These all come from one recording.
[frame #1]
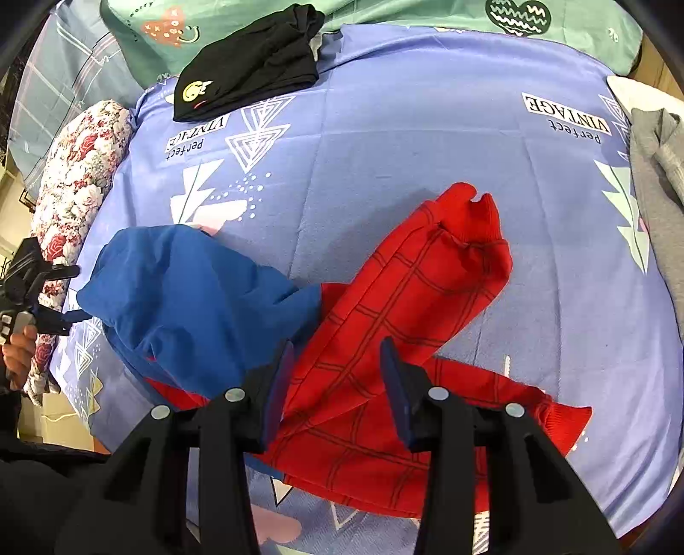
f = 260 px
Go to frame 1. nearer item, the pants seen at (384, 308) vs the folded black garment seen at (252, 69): The pants
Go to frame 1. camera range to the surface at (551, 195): 18.2 cm
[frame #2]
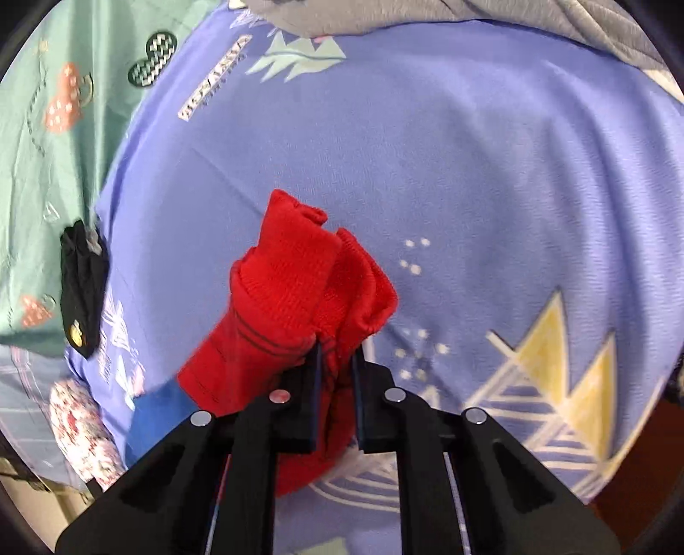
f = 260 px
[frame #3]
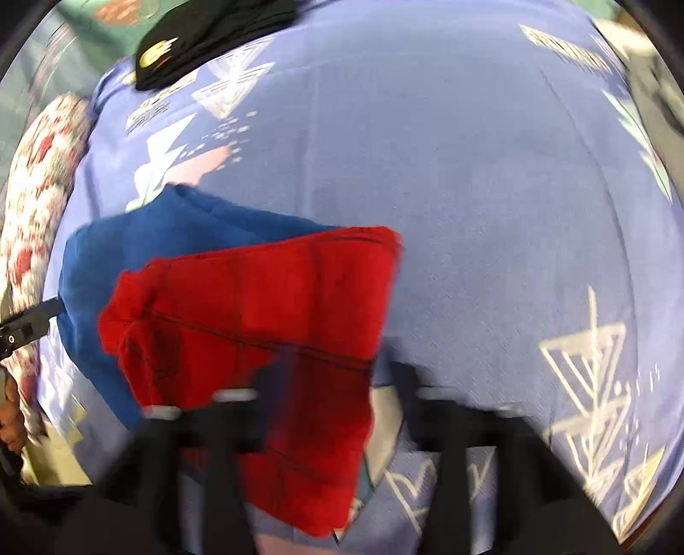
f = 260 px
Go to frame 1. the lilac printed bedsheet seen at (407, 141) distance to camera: 24.1 cm
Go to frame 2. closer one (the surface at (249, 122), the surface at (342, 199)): The surface at (342, 199)
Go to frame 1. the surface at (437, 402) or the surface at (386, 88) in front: The surface at (437, 402)
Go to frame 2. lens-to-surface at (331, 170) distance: 16.3 cm
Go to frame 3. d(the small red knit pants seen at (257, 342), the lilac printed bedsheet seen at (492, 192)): 15.4 cm
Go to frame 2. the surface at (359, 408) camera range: 7.8 cm
